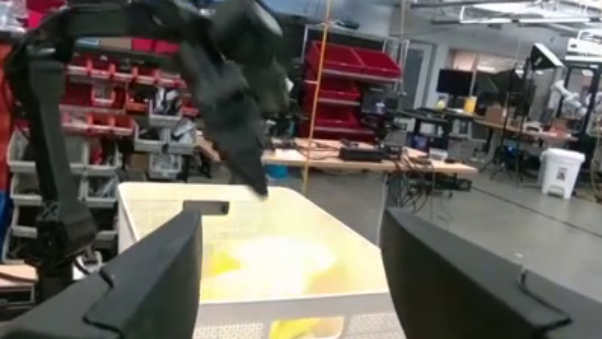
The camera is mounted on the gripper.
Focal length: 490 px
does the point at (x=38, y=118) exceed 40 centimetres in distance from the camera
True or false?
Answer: true
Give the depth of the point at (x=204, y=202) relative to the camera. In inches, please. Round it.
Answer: ~31 inches
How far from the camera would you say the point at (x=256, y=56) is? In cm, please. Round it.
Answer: ~58 centimetres
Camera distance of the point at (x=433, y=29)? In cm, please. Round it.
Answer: ~599 centimetres
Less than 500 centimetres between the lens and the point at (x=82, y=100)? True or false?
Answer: true
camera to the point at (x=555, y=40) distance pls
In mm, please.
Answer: ~6200 millimetres
